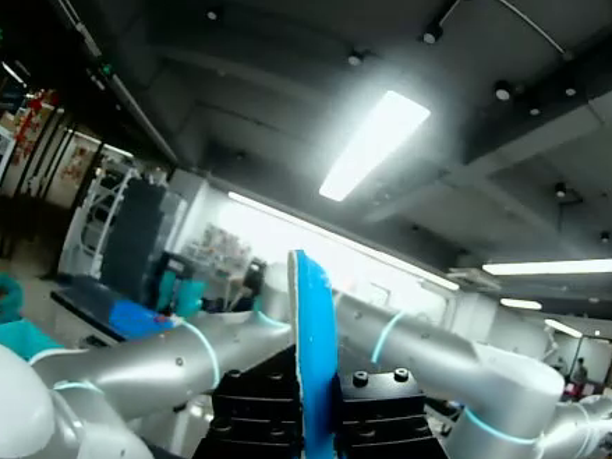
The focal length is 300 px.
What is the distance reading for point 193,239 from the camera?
4.845 m

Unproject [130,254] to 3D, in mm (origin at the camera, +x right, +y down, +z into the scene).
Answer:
(-1301, 172, 1899)

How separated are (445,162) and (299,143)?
177.5cm

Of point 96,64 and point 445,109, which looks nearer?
point 445,109

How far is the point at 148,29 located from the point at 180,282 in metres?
2.683

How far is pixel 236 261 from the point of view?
480.5cm

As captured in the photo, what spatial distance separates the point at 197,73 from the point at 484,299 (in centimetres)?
610.0

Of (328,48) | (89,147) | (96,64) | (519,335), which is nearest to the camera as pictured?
(328,48)

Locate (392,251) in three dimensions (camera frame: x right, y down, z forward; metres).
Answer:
(1.409, 0.360, 4.665)

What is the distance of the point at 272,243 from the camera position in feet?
16.240

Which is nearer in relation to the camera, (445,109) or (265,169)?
(445,109)

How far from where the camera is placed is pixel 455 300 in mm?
4950

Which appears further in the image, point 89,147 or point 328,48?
point 89,147

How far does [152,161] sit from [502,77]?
5.051 metres

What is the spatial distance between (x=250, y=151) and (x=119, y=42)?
2.531 meters

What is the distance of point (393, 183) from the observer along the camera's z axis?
3543 millimetres

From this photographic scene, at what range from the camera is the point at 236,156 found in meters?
4.645

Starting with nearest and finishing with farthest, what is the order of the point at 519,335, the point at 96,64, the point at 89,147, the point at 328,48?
the point at 328,48
the point at 96,64
the point at 89,147
the point at 519,335

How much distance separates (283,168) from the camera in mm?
4360

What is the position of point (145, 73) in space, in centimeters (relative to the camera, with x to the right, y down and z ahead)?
(-186.0, -181.1, 268.7)

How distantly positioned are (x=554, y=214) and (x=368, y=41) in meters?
2.714

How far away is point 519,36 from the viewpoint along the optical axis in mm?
1194

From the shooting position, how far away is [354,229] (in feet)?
15.364
